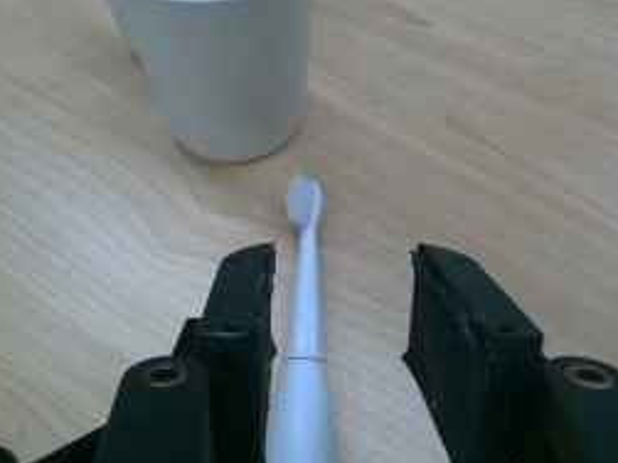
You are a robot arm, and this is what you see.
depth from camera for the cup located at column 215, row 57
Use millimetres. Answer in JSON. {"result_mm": 196}
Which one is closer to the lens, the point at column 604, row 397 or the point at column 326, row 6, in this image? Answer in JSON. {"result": "point at column 604, row 397"}
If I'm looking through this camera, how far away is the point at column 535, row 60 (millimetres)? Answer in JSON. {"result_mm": 287}
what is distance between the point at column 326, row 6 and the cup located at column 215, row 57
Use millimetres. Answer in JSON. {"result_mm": 133}
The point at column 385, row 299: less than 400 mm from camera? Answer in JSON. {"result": true}
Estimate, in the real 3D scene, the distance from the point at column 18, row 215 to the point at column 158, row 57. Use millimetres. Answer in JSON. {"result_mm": 106}
